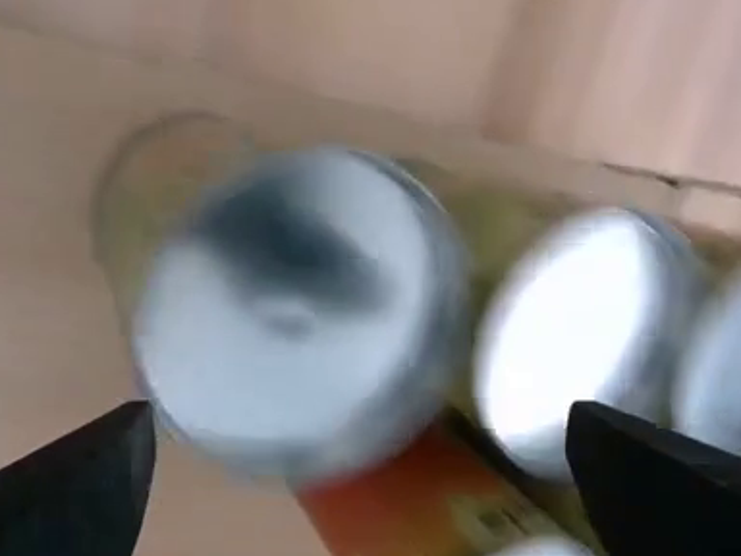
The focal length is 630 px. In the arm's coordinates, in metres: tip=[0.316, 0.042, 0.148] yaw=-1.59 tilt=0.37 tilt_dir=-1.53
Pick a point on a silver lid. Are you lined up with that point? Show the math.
Silver lid: pixel (298, 325)
Going straight down, the gripper lands at: (326, 373)
Offset right in the image ≈ -0.006 m
Offset up in the image ≈ 0.011 m
Image right, in the arm's axes = (cos(yaw), sin(yaw)) = (cos(-1.59), sin(-1.59)) = (-0.019, -1.000)
Image up, in the arm's axes = (-sin(yaw), cos(yaw)) = (1.000, -0.019)
Move = offset right * image right + offset up * image up = -0.006 * (-0.019, -1.000) + 0.011 * (1.000, -0.019) = (0.011, 0.006) m
Goal = tip + move = (0.316, 0.042) + (0.011, 0.006) = (0.327, 0.048) m
Distance to move = sqrt(0.011^2 + 0.006^2) = 0.013 m
Lined up (within 0.02 m)? 0.013 < 0.02, so yes
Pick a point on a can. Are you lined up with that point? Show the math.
Can: pixel (593, 305)
Going straight down, the gripper lands at: (326, 373)
Offset right in the image ≈ 0.072 m
Offset up in the image ≈ 0.005 m
Image right, in the arm's axes = (cos(yaw), sin(yaw)) = (cos(-1.59), sin(-1.59)) = (-0.019, -1.000)
Image up, in the arm's axes = (-sin(yaw), cos(yaw)) = (1.000, -0.019)
Move = offset right * image right + offset up * image up = 0.072 * (-0.019, -1.000) + 0.005 * (1.000, -0.019) = (0.004, -0.072) m
Goal = tip + move = (0.316, 0.042) + (0.004, -0.072) = (0.320, -0.030) m
Distance to move = sqrt(0.004^2 + (-0.072)^2) = 0.072 m
Lined up (within 0.02 m)? 0.072 >= 0.02, so no
